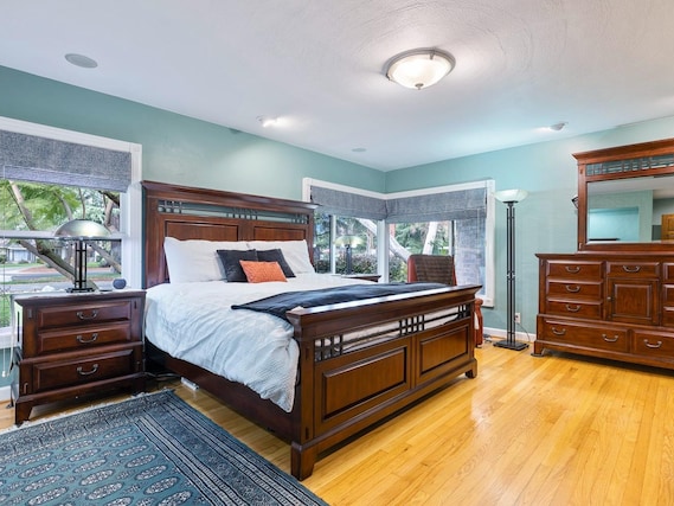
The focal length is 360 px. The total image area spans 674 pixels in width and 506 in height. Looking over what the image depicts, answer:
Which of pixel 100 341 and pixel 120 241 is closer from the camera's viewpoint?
pixel 100 341

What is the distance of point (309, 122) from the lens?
384cm

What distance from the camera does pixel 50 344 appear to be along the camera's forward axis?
2.36 metres

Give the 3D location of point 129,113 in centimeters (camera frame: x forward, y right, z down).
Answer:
(326, -188, -126)

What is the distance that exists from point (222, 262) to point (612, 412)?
325 cm

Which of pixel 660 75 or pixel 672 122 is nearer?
pixel 660 75

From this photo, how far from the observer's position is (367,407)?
6.87 feet

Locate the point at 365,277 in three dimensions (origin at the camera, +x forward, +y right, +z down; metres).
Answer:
(4.71, 0.36, 0.32)

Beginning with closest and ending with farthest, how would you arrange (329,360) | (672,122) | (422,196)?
1. (329,360)
2. (672,122)
3. (422,196)

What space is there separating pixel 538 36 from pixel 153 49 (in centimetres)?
250

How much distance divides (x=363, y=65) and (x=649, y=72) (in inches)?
84.4

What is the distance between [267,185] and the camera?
4.35 m

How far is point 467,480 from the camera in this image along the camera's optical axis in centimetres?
176

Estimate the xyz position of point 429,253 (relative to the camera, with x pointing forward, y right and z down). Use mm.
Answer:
(5738, 1445, 0)

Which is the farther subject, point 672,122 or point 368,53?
point 672,122

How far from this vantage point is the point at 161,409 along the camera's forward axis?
248 centimetres

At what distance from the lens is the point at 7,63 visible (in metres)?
2.62

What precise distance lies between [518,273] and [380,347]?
3.16 meters

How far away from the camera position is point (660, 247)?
3.55 meters

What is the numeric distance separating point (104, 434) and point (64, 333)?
750 mm

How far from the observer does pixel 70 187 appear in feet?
10.3

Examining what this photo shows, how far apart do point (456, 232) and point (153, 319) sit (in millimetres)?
4115

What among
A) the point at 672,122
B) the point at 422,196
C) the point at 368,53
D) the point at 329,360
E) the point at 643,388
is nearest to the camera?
the point at 329,360
